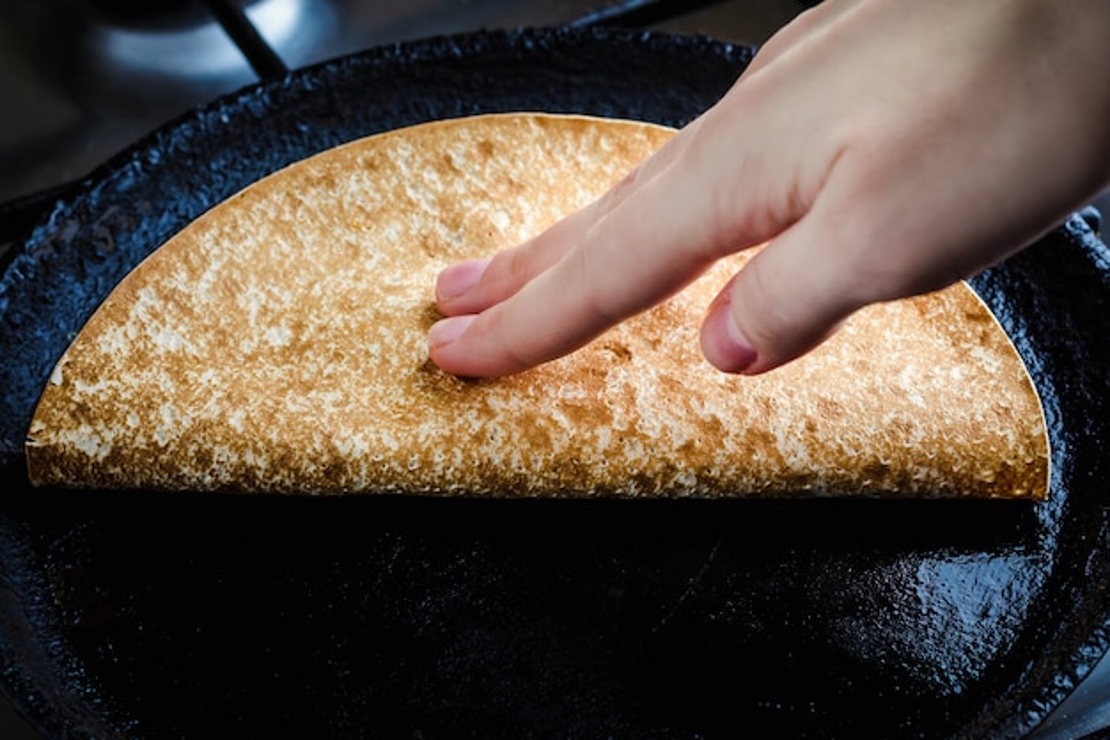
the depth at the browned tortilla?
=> 39.1cm
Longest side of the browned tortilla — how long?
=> 23.5cm
